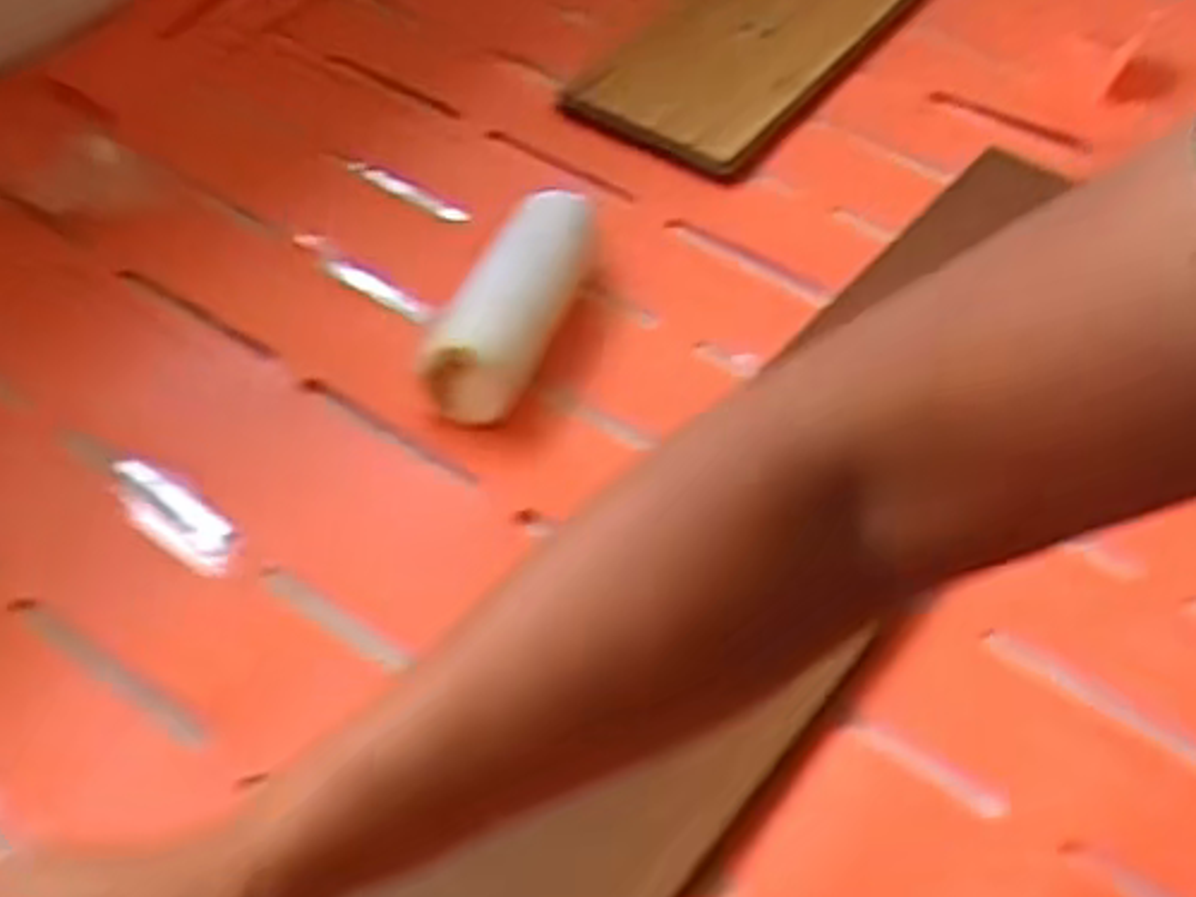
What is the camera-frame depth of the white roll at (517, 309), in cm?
87.8
